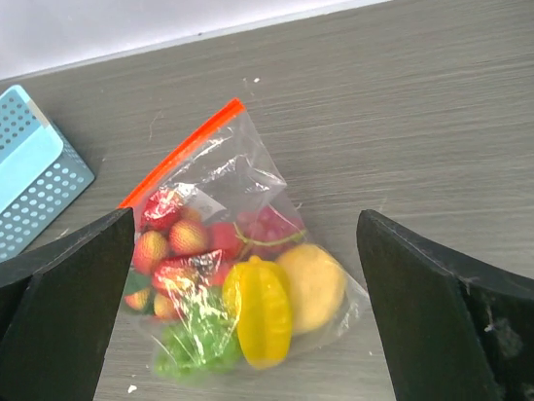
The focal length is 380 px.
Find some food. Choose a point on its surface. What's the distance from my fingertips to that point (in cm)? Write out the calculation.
Where the fingertips would meet: pixel (244, 217), depth ≈ 14.9 cm
Food: pixel (316, 274), depth ≈ 33.5 cm
Forward = object depth - fingertip depth = 33.5 - 14.9 = 18.6 cm
Right of the fingertips ≈ 6.1 cm
Down from the fingertips ≈ 7.3 cm
Straight-line distance = sqrt(forward^2 + right^2 + down^2) = sqrt(18.6^2 + 6.1^2 + 7.3^2) = 20.9 cm
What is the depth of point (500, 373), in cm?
6.7
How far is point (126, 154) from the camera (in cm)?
57.6
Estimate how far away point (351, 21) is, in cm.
55.2
